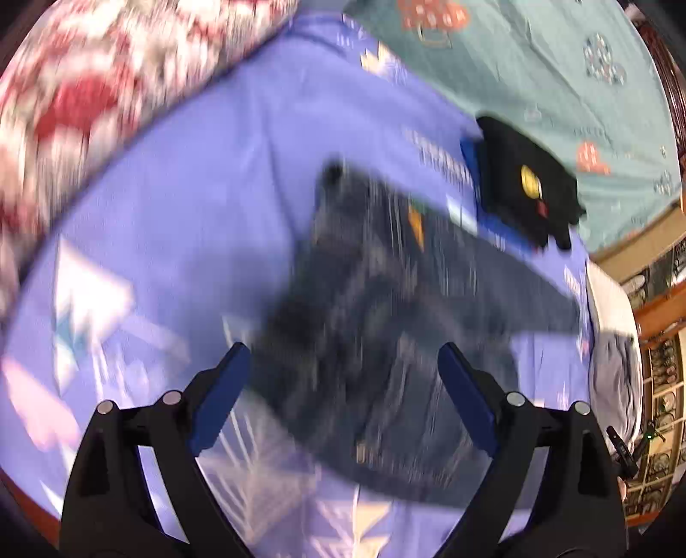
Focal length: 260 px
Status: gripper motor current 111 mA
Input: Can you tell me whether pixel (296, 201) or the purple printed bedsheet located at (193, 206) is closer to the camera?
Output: the purple printed bedsheet located at (193, 206)
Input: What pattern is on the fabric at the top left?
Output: It has a red and white floral-looking pattern.
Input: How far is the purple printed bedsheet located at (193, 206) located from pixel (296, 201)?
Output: 9.8 centimeters
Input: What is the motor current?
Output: The gripper motor current is 111 mA.
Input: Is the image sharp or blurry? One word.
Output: Blurry
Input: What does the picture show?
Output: A two-fingered gripper is held over a dark denim garment lying on a purple printed sheet, with other fabrics around it.
